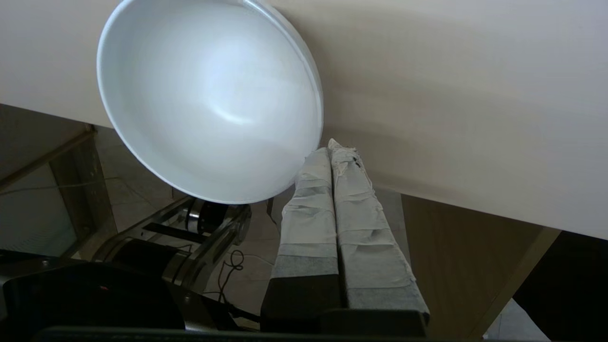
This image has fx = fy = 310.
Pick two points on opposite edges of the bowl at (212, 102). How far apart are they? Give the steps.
Real span ≈ 11.4 cm
Opposite edges: (102, 102), (323, 102)
Span in pixels = 323 - 102 = 221 px
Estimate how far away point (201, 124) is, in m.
0.191
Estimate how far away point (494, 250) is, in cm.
35.4
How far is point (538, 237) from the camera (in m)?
0.281
